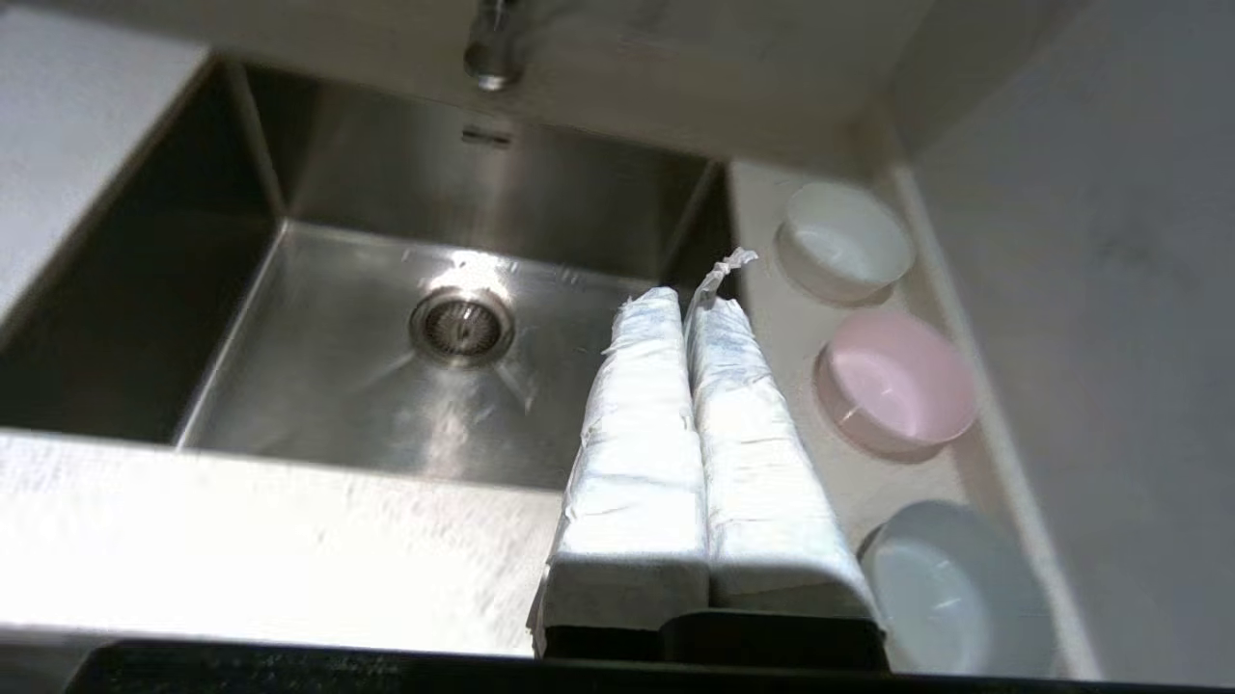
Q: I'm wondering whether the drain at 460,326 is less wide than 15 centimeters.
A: Yes
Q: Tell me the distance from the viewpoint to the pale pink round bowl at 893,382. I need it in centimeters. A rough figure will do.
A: It's about 51 centimeters away.
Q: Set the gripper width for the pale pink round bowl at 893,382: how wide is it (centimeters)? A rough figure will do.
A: Looks like 12 centimeters.
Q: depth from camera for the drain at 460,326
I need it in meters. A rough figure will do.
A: The depth is 0.71 meters.
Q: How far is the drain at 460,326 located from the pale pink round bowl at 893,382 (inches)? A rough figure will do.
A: Straight line: 18 inches.
